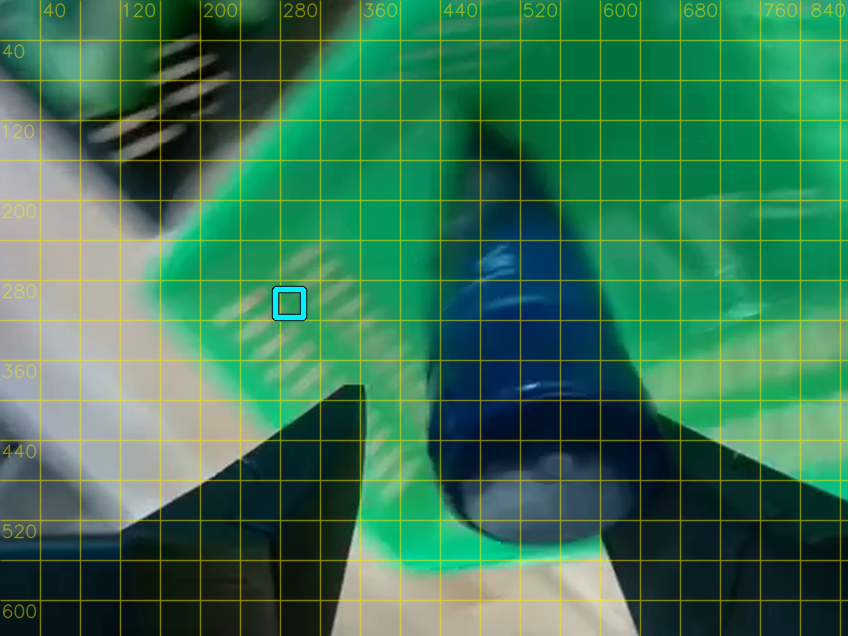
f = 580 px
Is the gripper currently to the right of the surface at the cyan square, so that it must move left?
Yes.

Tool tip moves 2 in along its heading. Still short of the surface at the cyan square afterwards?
Yes.

